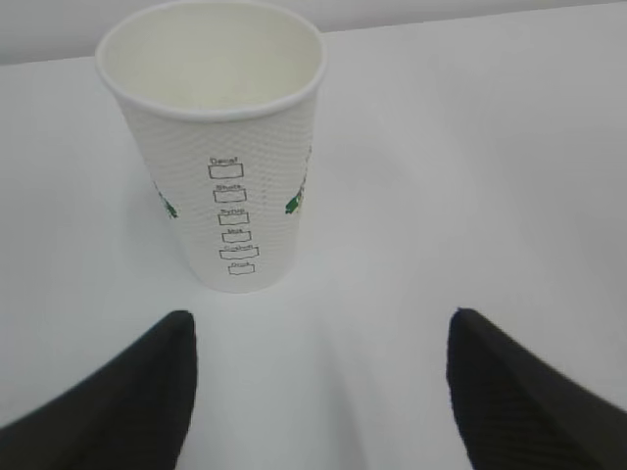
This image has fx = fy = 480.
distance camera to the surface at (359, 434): 19.8 cm
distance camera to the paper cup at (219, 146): 16.4 cm
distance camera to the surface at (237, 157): 16.9 cm
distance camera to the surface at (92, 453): 6.9 cm
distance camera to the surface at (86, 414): 7.3 cm
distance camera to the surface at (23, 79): 38.6 cm
